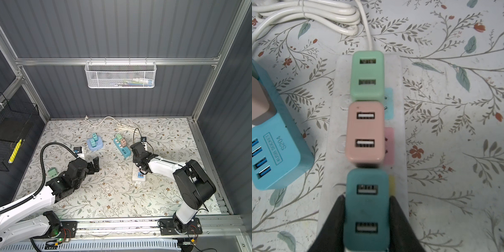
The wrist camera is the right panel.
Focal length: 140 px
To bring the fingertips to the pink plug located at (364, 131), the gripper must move 0.000 m left, 0.041 m up and 0.019 m forward.
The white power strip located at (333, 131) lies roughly 0.073 m from the fingertips.
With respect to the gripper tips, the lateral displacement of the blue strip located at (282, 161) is 0.080 m left.
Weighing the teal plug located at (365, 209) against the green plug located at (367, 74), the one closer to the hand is the teal plug.
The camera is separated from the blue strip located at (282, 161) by 0.136 m.
